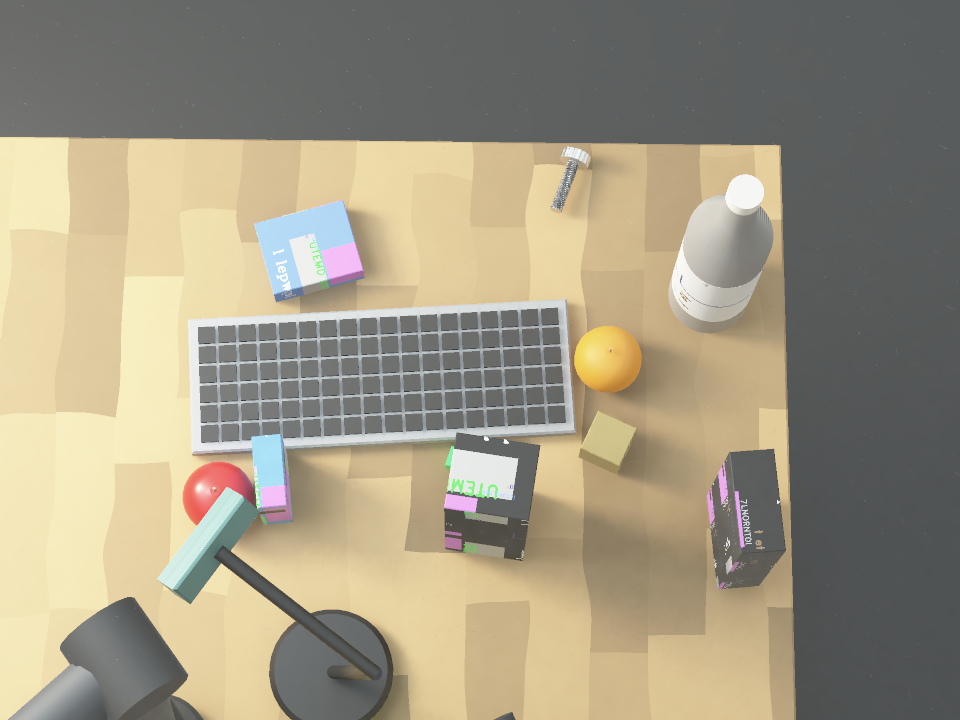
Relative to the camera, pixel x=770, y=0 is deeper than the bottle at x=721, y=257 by 1.06 metres.
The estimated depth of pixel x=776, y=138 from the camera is 3.02 metres.
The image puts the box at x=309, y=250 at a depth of 2.20 metres.
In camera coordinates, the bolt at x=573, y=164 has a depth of 2.23 metres.
